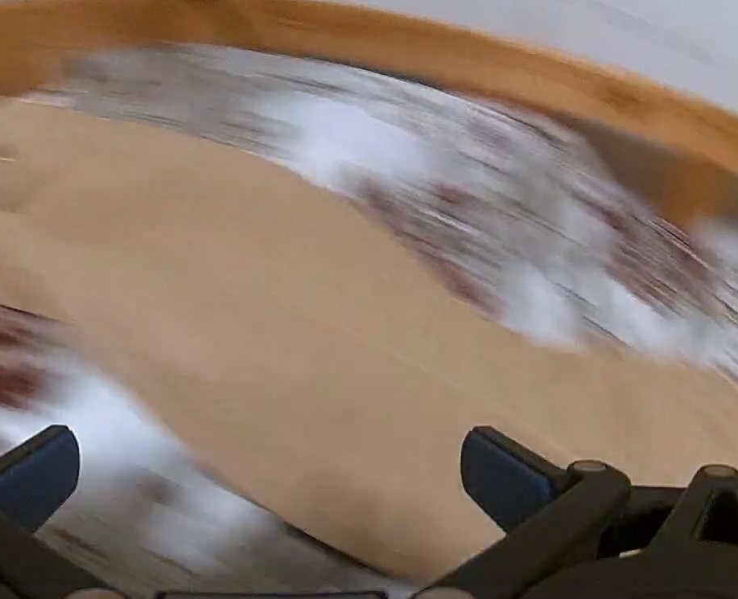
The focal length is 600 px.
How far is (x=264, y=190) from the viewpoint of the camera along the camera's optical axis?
0.310 metres

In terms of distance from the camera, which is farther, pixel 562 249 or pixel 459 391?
pixel 562 249

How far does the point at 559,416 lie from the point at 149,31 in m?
0.447

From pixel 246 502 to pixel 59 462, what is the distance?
4.66 inches

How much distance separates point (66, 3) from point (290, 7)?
0.818 feet

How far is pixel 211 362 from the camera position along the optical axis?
24.4 centimetres

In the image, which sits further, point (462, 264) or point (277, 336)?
point (462, 264)

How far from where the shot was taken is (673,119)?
0.528 metres

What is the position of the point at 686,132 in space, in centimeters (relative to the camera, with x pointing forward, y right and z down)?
(53.0, 32.8, -16.5)

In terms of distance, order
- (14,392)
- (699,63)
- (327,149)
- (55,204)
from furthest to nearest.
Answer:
(699,63) > (327,149) > (55,204) > (14,392)

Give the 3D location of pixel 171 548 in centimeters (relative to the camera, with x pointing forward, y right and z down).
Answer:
(19.3, -6.8, 9.0)

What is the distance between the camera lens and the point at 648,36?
0.544m

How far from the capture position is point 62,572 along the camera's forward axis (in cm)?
6.1

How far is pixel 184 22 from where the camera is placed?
51.1cm

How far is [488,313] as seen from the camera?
0.393m

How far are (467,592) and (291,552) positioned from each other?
0.578 feet

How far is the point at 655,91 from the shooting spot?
520mm

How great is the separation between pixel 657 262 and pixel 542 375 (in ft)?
0.788

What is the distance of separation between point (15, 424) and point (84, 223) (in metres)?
0.112

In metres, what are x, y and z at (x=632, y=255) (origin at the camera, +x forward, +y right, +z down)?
(0.516, 0.245, -0.040)

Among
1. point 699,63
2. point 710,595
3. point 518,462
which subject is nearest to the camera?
point 710,595

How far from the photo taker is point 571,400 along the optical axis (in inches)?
13.93

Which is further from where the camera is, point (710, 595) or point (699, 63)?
point (699, 63)
